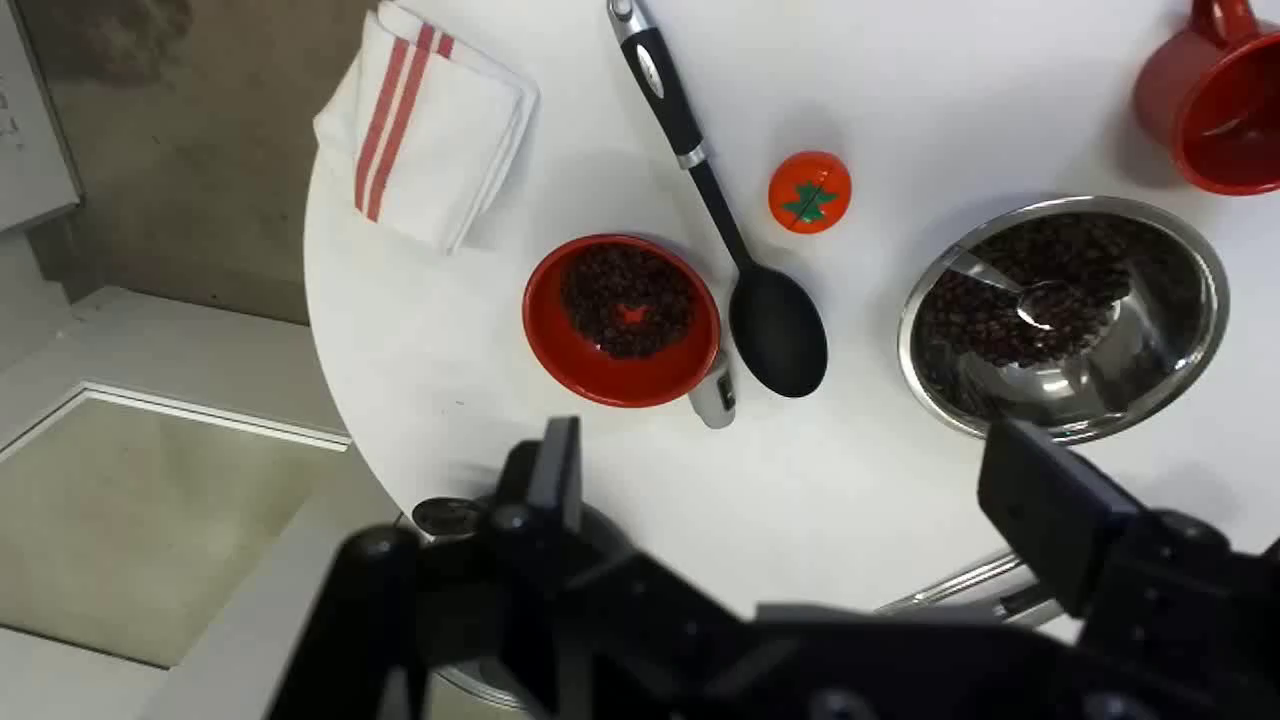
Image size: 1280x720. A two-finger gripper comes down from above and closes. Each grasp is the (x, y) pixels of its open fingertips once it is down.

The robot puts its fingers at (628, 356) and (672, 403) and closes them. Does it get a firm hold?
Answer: Yes

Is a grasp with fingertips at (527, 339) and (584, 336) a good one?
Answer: Yes

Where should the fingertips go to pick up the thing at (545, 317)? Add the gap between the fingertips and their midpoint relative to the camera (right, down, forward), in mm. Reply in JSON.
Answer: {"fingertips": [[633, 317], [734, 342]], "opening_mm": 87, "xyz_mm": [36, -27, 613]}

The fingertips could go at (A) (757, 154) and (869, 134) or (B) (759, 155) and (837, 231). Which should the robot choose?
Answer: B

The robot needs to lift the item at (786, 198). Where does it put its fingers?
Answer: [[755, 185], [865, 185]]

